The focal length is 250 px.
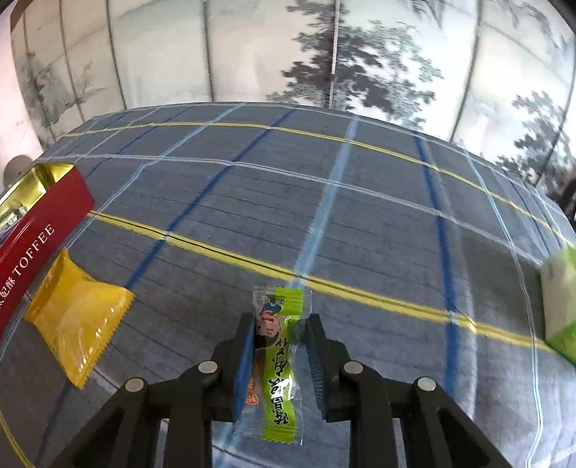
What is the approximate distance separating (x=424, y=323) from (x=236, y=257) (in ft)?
0.417

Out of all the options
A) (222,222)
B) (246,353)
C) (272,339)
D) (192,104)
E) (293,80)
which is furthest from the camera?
(293,80)

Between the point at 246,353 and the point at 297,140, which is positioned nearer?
the point at 246,353

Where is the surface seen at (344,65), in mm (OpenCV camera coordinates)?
(190, -565, 663)

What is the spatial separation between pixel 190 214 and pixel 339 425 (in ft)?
0.581

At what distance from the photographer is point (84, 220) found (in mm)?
182

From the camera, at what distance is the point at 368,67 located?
648mm

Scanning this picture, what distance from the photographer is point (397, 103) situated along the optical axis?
717 mm

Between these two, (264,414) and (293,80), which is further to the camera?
(293,80)

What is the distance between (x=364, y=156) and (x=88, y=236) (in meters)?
0.298

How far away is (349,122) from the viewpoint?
13.78 inches

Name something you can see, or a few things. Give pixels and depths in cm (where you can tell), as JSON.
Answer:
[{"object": "red toffee tin", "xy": [17, 275]}, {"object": "green candy sachet", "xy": [279, 363], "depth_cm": 9.5}, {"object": "plaid tablecloth", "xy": [363, 203], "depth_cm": 20.3}, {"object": "green tissue pack", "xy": [571, 314]}, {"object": "yellow snack packet", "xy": [77, 310], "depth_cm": 10.4}]

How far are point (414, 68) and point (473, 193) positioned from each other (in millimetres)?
661

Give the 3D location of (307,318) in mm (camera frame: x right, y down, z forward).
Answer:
(9, 39, 109)

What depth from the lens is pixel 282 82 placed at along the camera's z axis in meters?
0.770

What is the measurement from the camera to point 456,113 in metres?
0.673

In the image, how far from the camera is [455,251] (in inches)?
6.65

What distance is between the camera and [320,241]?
16.9 centimetres
